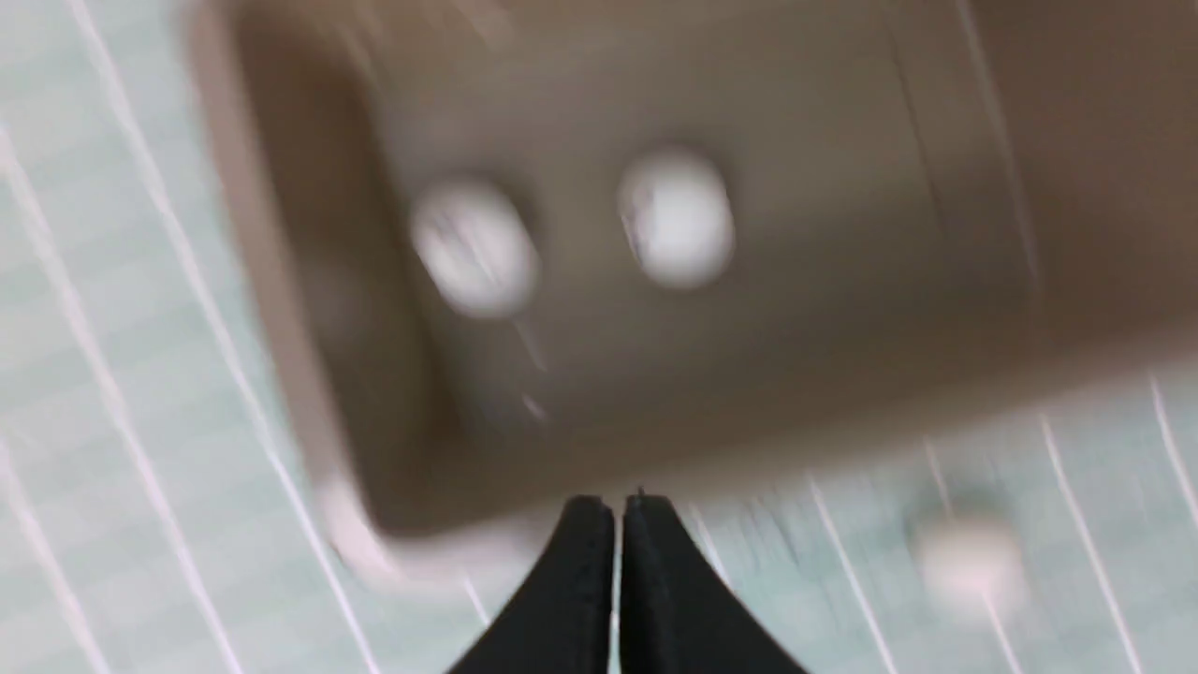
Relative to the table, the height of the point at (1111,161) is 5 centimeters.
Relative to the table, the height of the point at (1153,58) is 8 centimeters.
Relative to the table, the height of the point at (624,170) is 0 centimeters.
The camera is 34 centimeters above the table.
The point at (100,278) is 0 centimeters above the table.
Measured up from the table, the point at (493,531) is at 9 centimeters.
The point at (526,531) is 9 centimeters above the table.
